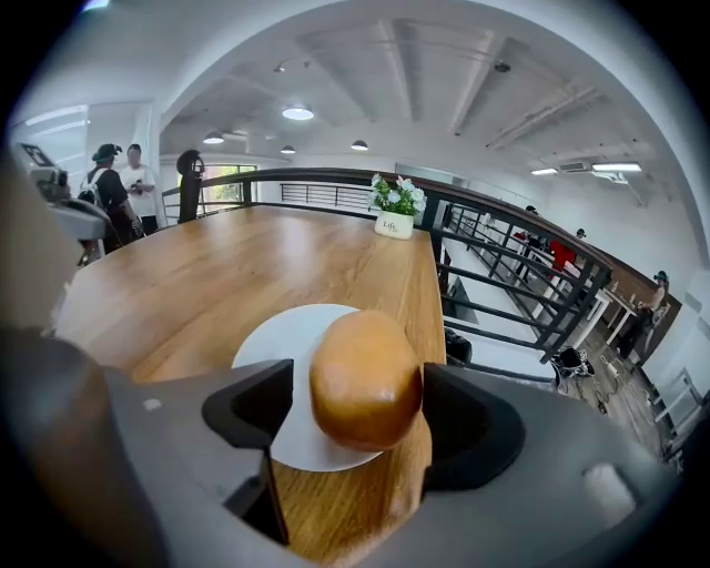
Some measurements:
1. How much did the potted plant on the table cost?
Can't tell from the photo
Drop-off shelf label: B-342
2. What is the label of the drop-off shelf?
B-342
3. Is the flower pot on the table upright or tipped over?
Upright
4. what depth is the small potted plant seen at (395, 200) at
Answer in centimeters. Just the number.
43.8
5. Estimate the distance from the camera to the round golden-brown bun seen at (365, 376). Answer in centimeters. Just the number.
7.2
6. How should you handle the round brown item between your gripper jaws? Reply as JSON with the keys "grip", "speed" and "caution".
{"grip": "gentle, from both sides", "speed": "slow", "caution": "avoid squeezing it, as it may be soft"}
